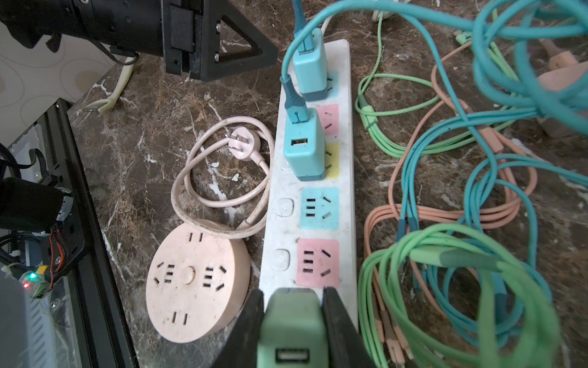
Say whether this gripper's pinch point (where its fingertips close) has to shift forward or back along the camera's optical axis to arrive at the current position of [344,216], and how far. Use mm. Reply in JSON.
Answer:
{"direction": "forward", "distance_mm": 74}

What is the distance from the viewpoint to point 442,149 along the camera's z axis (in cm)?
18.7

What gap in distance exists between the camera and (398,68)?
23.6 centimetres

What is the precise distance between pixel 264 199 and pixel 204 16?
0.510 feet

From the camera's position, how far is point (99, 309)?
0.800 ft

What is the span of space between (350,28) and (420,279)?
29.2 centimetres

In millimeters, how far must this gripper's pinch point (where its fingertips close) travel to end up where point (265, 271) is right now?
84

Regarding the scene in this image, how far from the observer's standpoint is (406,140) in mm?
206

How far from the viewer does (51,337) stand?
0.246 metres

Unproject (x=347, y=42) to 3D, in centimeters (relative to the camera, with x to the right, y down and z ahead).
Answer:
(6.1, -14.6, 23.1)

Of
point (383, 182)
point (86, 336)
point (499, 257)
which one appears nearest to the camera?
point (499, 257)

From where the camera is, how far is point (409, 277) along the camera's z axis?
0.167 metres

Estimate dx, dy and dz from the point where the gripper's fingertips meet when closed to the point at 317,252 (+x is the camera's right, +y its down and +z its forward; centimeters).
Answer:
(2.0, 0.3, 7.1)

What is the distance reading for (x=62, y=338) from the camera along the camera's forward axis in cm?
24.1

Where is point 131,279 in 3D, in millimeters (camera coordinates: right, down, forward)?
(-195, 110, 248)

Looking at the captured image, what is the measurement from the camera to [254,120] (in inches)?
9.81

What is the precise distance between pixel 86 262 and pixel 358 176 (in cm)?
36.5

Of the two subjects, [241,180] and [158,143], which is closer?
[241,180]

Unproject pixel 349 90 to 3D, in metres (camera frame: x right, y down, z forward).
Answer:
(0.058, -0.087, 0.211)

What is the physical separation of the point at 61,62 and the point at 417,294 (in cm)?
72.4

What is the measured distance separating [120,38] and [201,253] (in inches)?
7.27

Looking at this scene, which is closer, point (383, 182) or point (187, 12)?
point (187, 12)

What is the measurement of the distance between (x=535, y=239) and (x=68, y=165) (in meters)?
0.594

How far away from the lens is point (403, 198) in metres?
0.177

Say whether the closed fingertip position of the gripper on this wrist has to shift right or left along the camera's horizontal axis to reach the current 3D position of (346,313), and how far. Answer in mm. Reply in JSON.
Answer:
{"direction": "right", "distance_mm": 19}

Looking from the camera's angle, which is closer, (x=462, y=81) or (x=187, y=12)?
(x=187, y=12)

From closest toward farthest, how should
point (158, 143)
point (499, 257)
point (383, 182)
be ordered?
point (499, 257) → point (383, 182) → point (158, 143)
